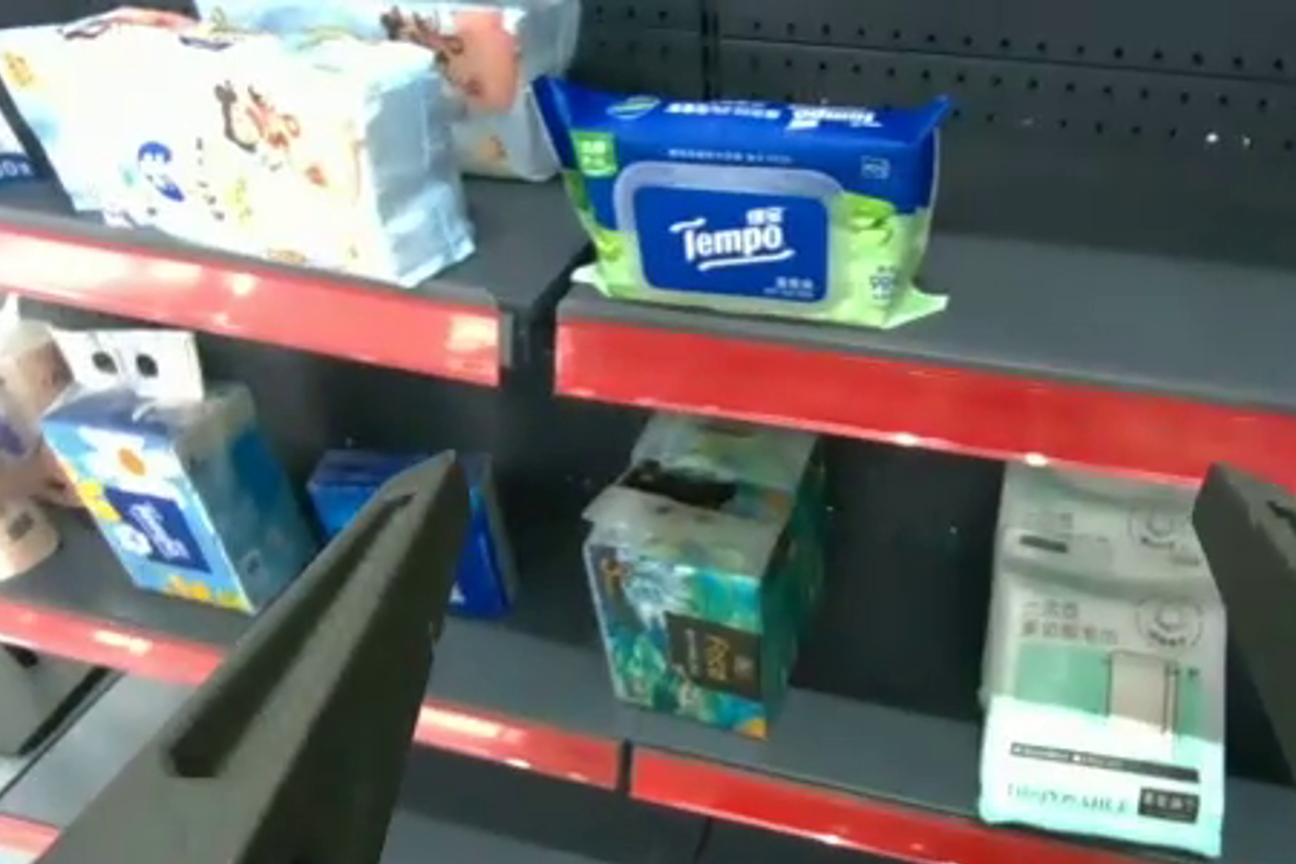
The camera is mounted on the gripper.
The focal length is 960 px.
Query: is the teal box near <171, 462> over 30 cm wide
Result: no
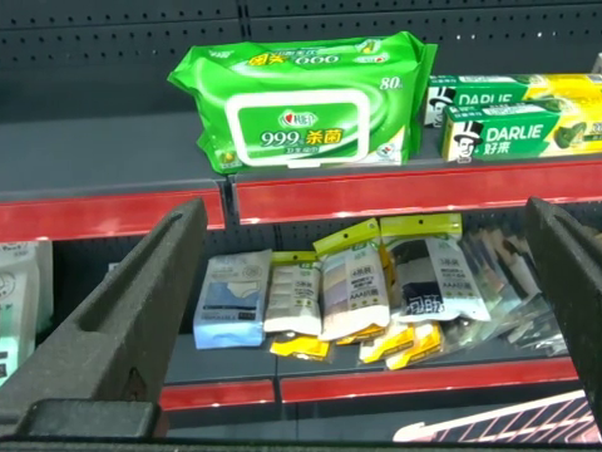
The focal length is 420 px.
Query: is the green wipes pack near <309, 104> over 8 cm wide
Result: yes
